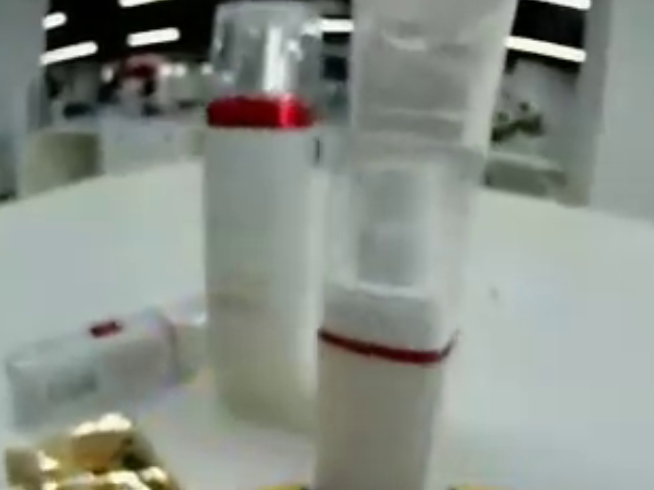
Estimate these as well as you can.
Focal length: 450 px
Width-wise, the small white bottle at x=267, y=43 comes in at 4.2 centimetres.
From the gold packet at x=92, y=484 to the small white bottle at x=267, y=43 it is 17.9 centimetres.
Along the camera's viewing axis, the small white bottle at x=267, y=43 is 14.2 centimetres out.
